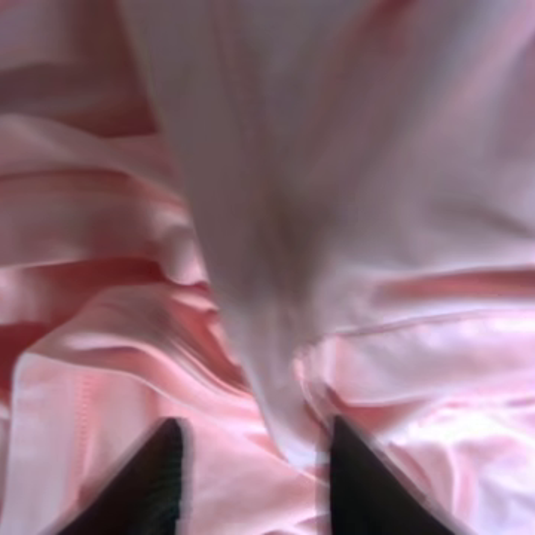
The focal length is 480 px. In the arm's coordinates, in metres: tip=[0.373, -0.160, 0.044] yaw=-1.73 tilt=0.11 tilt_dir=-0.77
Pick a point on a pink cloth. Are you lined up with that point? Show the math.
Pink cloth: at (430, 162)
Where the gripper would land: (233, 366)
Gap right in the image ≈ 0.041 m
Gap up in the image ≈ 0.051 m
Image right, in the arm's axes = (cos(yaw), sin(yaw)) = (cos(-1.73), sin(-1.73)) = (-0.159, -0.987)
Image up, in the arm's axes = (-sin(yaw), cos(yaw)) = (0.987, -0.159)
Move = gap right · image right + gap up · image up = 0.041 · (-0.159, -0.987) + 0.051 · (0.987, -0.159) = (0.044, -0.049) m
Goal = tip + move = (0.373, -0.160) + (0.044, -0.049) = (0.417, -0.209) m
Distance to move = √(0.044² + (-0.049)²) = 0.066 m
Lined up (within 0.02 m)? 0.066 ≥ 0.02, so no
